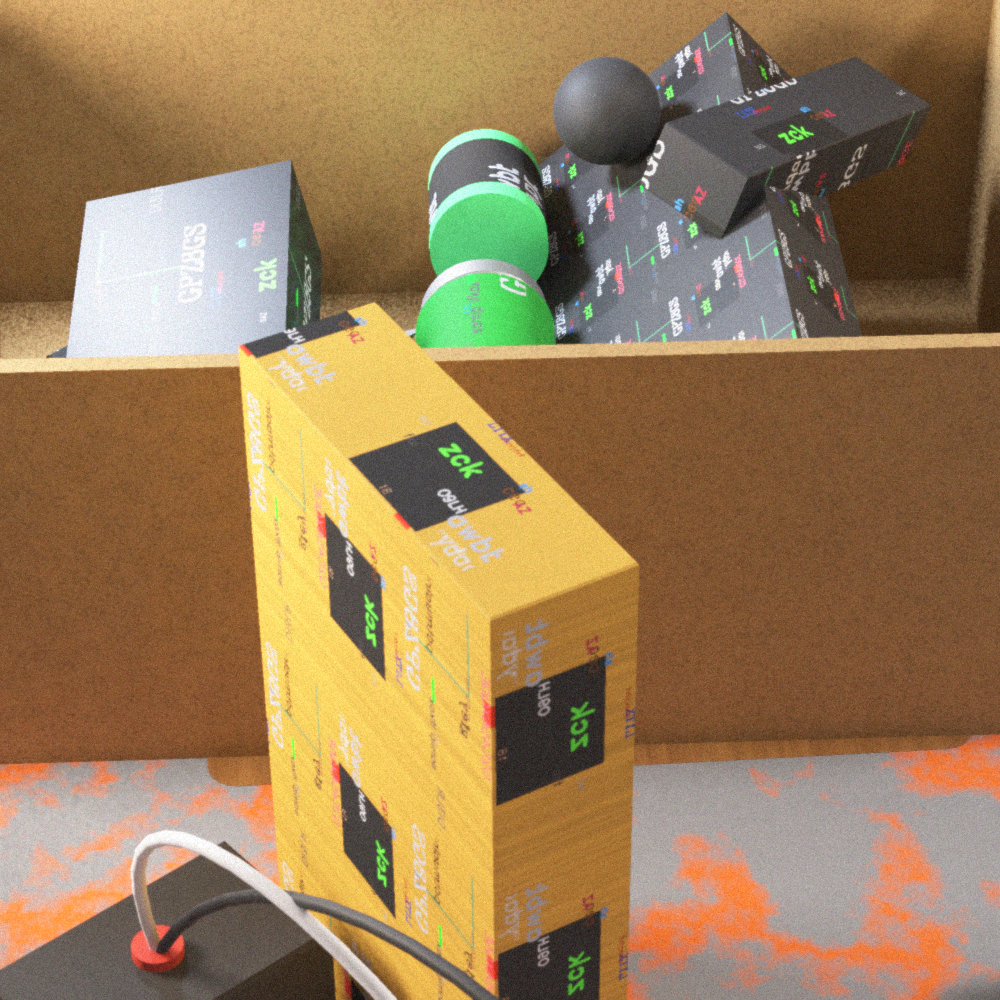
Compute the depth of the ball located at 606,111 in camera coordinates.
[a] 1.43 meters
[b] 2.98 meters
Answer: [a]
How far does the bottle located at 487,203 lie from the point of view of this shot?
[a] 1.41 meters
[b] 3.04 meters
Answer: [a]
Distance of the box located at 438,672 from the lens?
[a] 1.46 meters
[b] 0.95 meters
Answer: [b]
